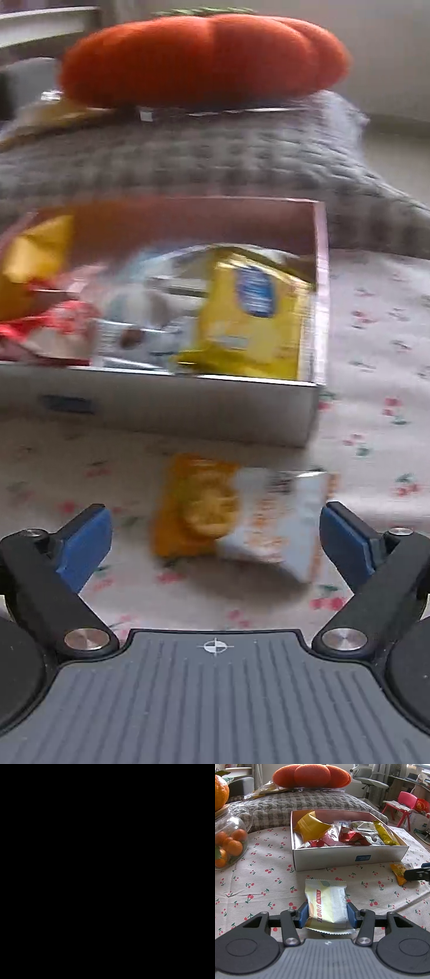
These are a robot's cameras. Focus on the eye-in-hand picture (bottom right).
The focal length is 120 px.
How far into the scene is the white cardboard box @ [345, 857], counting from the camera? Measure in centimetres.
21.1 centimetres.
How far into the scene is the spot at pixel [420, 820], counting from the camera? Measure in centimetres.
110.9 centimetres.
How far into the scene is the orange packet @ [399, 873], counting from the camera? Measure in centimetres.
20.9 centimetres.
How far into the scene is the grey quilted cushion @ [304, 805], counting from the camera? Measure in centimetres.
33.4 centimetres.
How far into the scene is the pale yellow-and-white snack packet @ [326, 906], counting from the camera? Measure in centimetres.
14.6 centimetres.
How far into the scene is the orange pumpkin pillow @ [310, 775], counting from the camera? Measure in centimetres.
35.3 centimetres.
